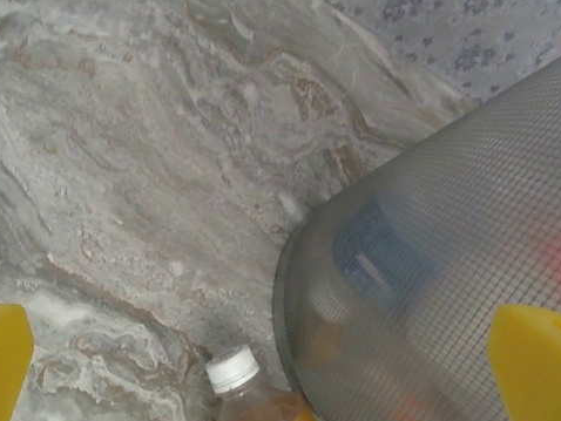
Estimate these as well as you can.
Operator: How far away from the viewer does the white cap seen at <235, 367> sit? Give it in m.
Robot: Around 0.275 metres
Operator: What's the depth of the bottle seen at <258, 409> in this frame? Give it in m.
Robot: Around 0.271 metres
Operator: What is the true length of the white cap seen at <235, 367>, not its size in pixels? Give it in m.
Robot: Around 0.029 metres
